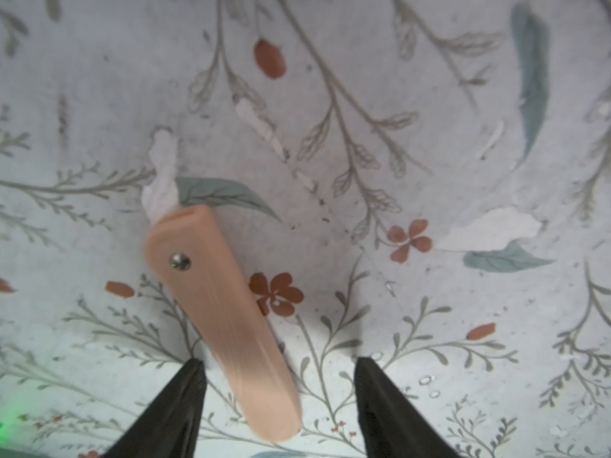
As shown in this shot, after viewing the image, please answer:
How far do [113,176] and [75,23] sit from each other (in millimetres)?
31

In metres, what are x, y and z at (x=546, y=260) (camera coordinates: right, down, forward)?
(0.076, 0.009, 0.088)

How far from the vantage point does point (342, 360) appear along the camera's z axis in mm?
99

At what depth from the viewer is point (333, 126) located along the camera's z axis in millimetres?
64

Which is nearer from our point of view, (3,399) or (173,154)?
(173,154)

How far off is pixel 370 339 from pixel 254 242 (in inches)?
2.18

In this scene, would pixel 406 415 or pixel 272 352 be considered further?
pixel 272 352

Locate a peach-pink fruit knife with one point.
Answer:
(222, 317)

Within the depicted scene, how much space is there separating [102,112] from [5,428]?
14.4cm

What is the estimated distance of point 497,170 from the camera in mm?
74

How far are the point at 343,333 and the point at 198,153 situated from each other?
73 millimetres

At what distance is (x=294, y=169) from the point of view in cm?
6.8

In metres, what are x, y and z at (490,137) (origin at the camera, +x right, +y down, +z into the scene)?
(0.047, -0.022, 0.070)

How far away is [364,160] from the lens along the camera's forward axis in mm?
69

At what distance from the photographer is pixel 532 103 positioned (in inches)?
2.64

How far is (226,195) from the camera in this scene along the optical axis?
69mm

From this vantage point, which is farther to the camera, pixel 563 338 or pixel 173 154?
pixel 563 338

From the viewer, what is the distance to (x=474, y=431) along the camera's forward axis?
5.04 inches
